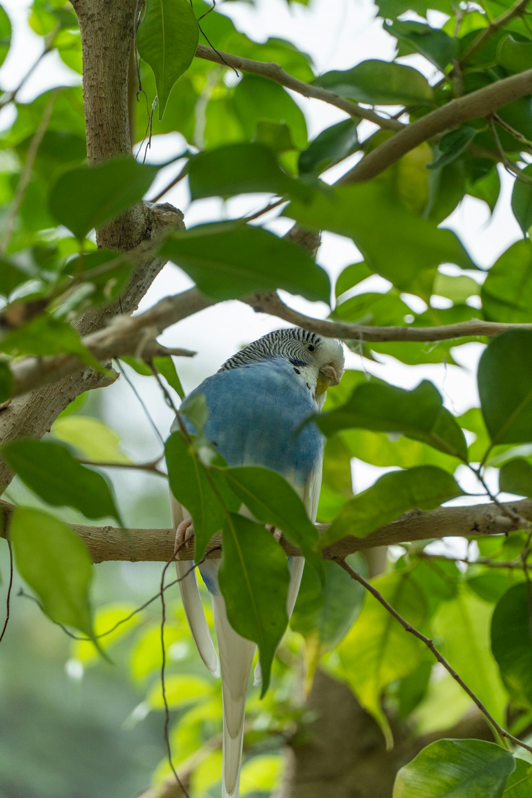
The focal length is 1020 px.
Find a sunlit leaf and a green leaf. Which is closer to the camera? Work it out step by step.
Sunlit leaf: pixel (255, 585), depth ≈ 40.6 cm
Green leaf: pixel (384, 234), depth ≈ 33.9 cm
Comparison: 33.9 < 40.6
Closer: green leaf
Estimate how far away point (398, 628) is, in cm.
59.4
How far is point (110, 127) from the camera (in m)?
0.486
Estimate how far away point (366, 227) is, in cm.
34.0
